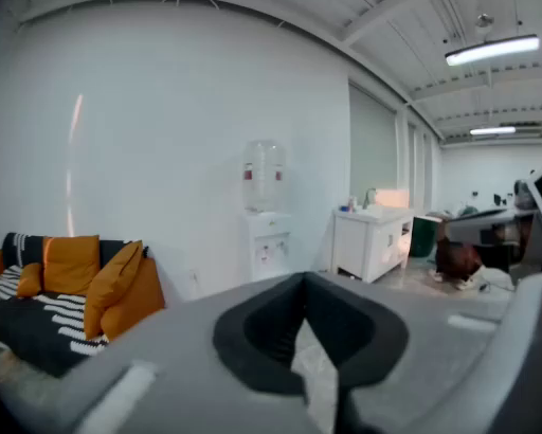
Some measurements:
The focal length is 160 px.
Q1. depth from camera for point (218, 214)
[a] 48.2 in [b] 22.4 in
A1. a

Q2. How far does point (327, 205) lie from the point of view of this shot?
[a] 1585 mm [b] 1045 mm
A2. a

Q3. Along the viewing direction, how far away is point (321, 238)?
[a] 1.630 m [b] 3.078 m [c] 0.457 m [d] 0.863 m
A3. a

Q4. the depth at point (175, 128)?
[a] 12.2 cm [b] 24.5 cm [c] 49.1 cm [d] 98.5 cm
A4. d

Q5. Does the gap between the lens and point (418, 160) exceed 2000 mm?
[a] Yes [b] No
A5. a

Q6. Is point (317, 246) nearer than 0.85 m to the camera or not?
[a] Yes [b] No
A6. b

